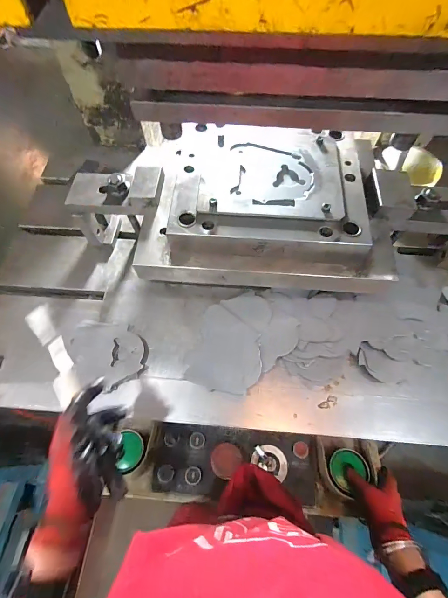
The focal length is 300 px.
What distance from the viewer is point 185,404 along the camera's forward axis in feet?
1.794

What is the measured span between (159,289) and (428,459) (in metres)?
1.536

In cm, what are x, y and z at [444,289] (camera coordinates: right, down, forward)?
(46.1, -1.9, 63.6)

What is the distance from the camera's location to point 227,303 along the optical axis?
612mm

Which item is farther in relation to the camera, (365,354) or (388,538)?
(365,354)

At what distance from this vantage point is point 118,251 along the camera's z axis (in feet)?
2.288

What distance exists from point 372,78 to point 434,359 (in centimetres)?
49.0

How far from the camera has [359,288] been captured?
0.572 m

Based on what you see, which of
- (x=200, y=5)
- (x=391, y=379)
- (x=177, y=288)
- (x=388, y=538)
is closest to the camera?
(x=200, y=5)

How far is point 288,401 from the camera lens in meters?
0.546

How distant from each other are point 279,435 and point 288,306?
253 millimetres

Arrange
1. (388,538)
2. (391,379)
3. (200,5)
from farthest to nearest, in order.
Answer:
1. (391,379)
2. (388,538)
3. (200,5)

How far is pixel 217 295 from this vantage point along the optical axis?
2.059 feet

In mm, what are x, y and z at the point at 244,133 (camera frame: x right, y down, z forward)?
(38, -304, 559)

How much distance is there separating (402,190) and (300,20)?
47.1 centimetres

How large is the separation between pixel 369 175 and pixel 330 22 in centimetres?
47.7

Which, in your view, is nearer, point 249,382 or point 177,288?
point 249,382

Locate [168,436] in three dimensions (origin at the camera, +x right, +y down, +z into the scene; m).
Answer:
(-0.107, 0.264, 0.582)

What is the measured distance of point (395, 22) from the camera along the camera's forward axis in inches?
6.01

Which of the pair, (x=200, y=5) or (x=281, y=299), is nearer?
(x=200, y=5)

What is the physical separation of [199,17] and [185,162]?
1.321 ft

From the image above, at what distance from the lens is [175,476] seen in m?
0.561

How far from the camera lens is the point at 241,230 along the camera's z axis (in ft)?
1.563
